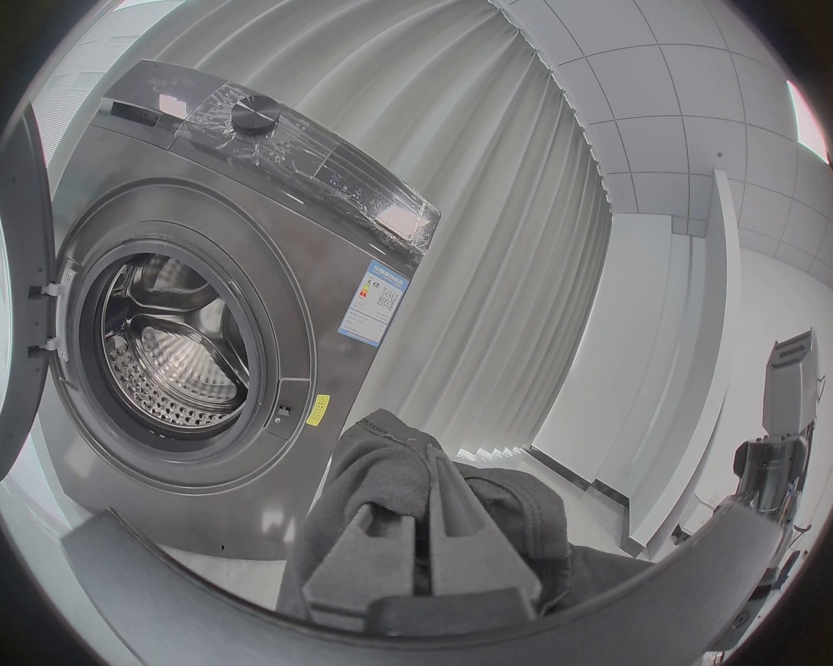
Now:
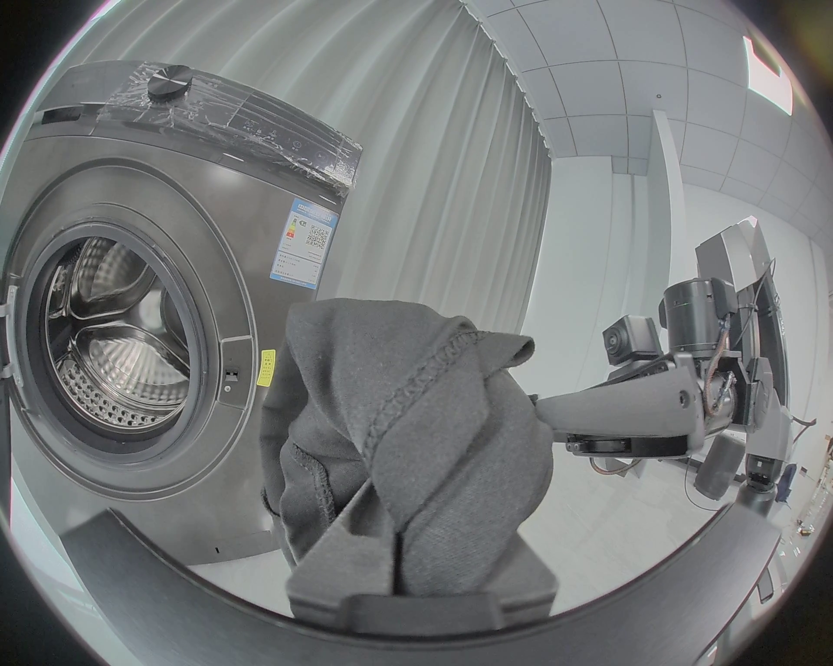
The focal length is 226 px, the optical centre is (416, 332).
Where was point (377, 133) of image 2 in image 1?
[449, 181]
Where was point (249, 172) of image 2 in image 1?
[331, 228]
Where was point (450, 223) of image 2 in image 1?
[507, 276]
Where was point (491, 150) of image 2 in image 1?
[555, 204]
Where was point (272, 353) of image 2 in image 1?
[326, 399]
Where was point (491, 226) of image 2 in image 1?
[547, 281]
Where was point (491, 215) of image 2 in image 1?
[548, 270]
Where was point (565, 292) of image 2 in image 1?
[612, 355]
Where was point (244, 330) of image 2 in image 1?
[304, 373]
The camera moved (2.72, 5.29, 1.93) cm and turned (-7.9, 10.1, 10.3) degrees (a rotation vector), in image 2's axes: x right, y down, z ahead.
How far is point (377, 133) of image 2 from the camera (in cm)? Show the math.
In image 1: (449, 181)
Lens distortion: too large to triangulate
Depth by eye ≈ 68.6 cm
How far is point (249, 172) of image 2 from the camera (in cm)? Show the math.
In image 1: (331, 228)
Lens distortion: too large to triangulate
Depth by eye ≈ 19.3 cm
